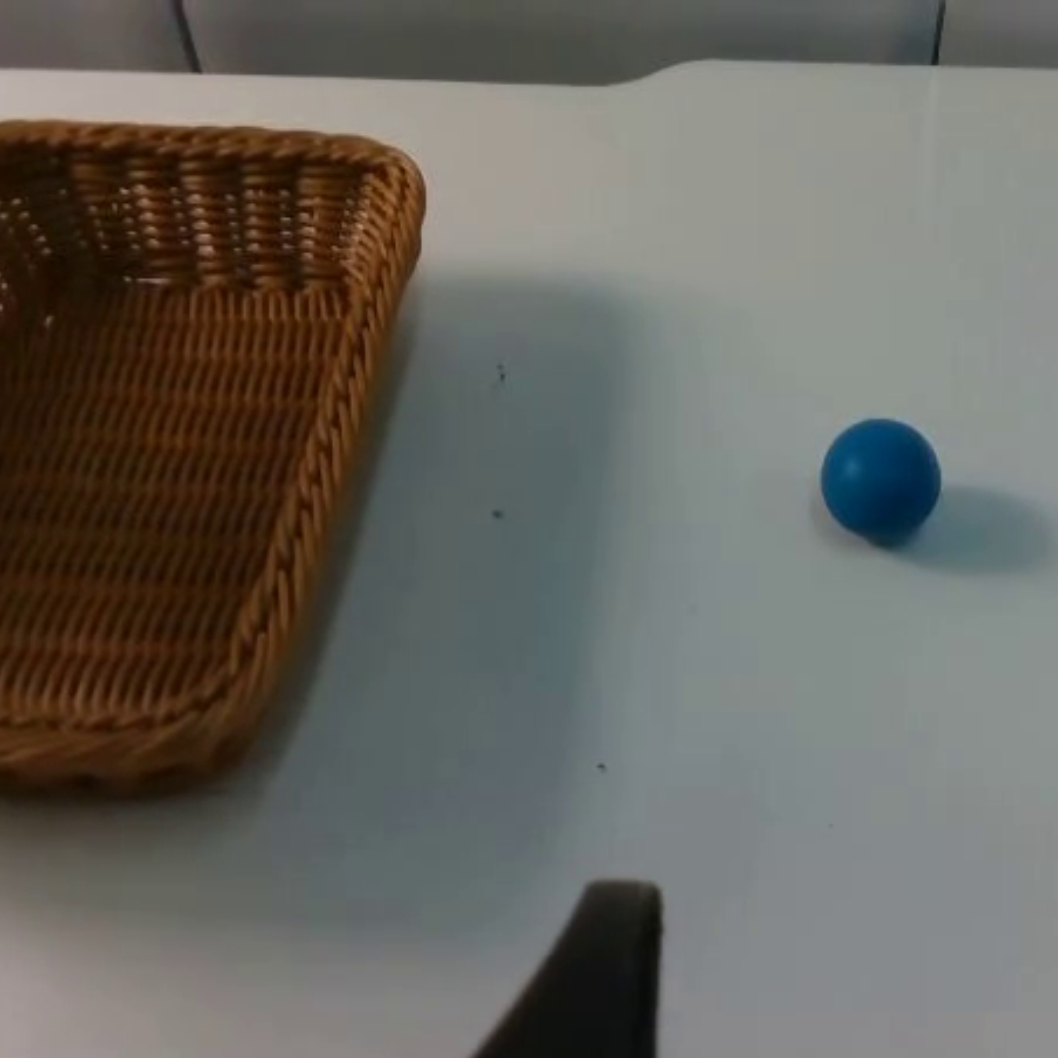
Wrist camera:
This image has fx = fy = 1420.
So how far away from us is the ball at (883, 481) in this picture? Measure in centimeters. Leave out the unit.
48.1

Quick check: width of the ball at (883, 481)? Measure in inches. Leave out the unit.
1.7

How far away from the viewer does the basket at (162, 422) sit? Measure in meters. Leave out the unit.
0.530

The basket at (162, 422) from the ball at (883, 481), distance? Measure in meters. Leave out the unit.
0.266

